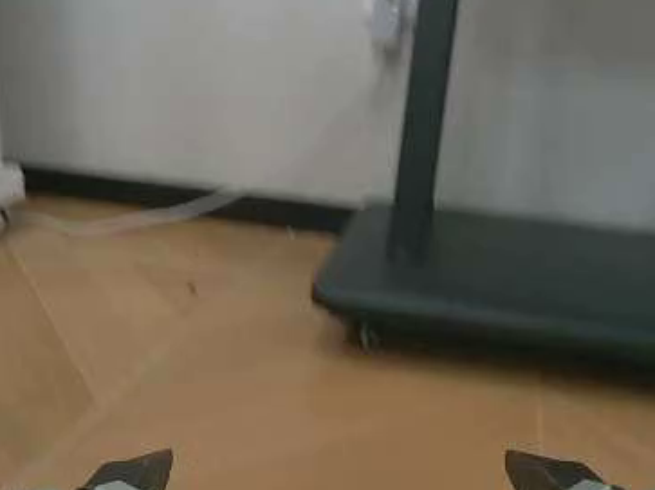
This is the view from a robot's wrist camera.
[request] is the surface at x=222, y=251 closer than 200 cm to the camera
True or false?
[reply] True
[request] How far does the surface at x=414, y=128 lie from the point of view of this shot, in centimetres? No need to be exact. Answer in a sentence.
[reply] The distance between the lens and the surface at x=414, y=128 is 82 cm.
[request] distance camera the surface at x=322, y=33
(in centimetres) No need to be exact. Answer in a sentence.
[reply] Along the camera's viewing axis, the surface at x=322, y=33 is 113 cm out.
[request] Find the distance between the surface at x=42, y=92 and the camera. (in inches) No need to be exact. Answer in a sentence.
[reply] The z-distance from the camera to the surface at x=42, y=92 is 50 in.
